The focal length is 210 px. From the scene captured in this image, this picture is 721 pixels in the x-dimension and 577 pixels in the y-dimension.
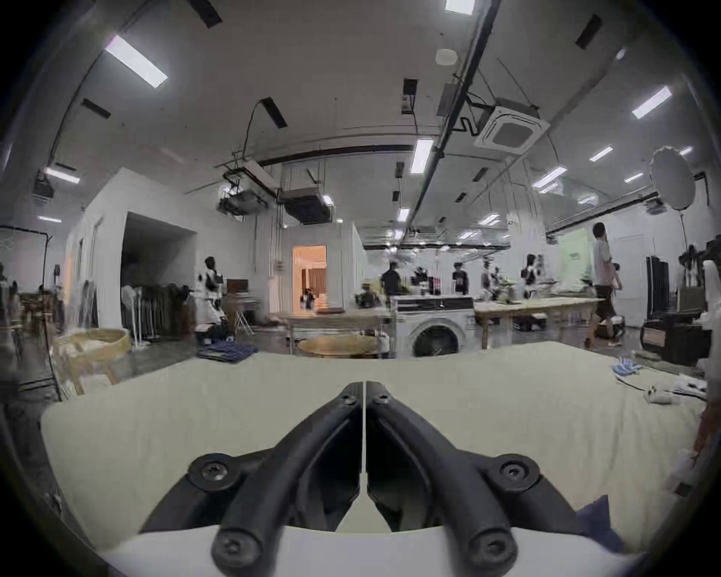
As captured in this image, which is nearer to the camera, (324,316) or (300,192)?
(324,316)

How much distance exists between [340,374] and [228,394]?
437 millimetres

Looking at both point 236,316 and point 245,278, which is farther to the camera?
point 245,278

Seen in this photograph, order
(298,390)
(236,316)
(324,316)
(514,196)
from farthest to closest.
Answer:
(514,196) > (236,316) > (324,316) > (298,390)

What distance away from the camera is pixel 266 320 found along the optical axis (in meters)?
5.694

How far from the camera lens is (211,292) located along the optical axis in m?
3.133

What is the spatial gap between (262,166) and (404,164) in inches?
179.73

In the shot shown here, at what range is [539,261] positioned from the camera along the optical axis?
4983 millimetres

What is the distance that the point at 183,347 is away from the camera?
2760 millimetres

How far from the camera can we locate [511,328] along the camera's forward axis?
3773 mm

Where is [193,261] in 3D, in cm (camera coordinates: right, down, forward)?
(-375.5, -61.9, 382.8)

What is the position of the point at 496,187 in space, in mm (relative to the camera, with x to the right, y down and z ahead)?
(4787, -3581, 6015)

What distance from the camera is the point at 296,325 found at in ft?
5.387

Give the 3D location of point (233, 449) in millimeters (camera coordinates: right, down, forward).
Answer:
(-256, 325, 301)

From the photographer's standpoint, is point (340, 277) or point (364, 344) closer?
point (364, 344)

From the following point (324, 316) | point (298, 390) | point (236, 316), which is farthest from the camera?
point (236, 316)

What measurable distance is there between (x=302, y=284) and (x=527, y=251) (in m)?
7.155

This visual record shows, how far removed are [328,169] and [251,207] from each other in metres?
2.866

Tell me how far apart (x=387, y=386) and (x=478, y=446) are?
1.308 ft

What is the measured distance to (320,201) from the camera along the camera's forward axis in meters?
5.239

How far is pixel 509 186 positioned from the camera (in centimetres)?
532.1

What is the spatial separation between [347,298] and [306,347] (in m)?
4.661

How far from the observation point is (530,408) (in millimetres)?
393
